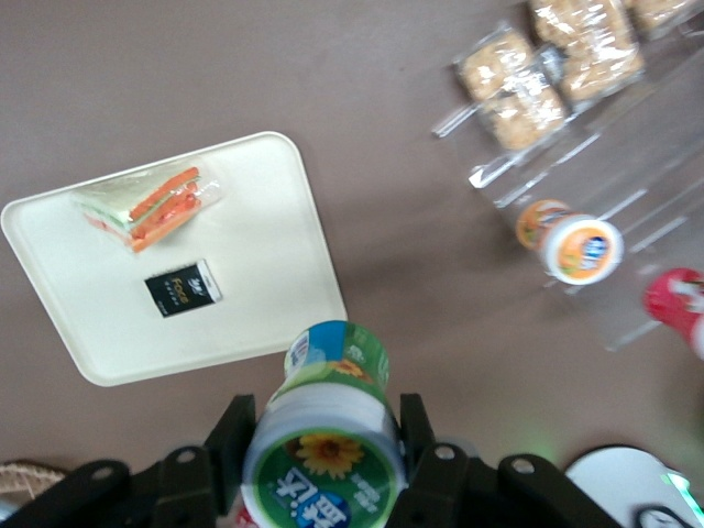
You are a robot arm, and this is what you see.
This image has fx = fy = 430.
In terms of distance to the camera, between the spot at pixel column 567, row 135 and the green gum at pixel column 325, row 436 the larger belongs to the spot at pixel column 567, row 135.
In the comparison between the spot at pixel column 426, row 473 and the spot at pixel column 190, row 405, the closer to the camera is the spot at pixel column 426, row 473.
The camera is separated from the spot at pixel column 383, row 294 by 53.3 centimetres.
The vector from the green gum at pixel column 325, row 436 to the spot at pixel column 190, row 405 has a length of 54.4 centimetres.
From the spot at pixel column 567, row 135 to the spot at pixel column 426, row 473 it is 43.5 centimetres.
